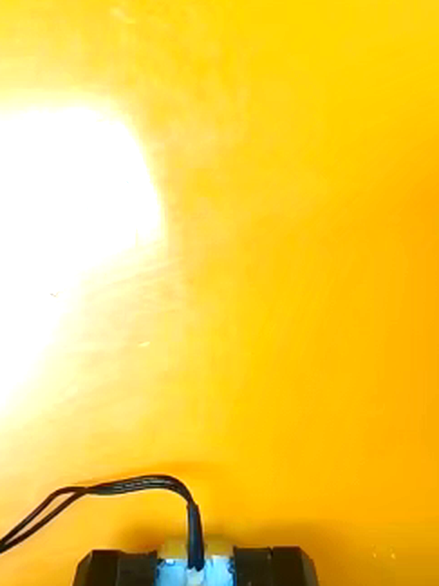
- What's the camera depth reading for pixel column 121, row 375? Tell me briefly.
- Maybe 4.3 inches.
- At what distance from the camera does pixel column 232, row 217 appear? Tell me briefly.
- Close to 4.2 inches.
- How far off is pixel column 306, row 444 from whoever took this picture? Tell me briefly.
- I'd say 4.3 inches.
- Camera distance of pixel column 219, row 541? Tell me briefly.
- It's roughly 4.3 inches from the lens.
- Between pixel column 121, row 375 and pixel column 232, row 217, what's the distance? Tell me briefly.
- Straight line: 1.1 inches.
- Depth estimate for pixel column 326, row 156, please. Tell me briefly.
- Estimated at 4.2 inches.
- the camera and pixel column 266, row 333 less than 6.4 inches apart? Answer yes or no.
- yes
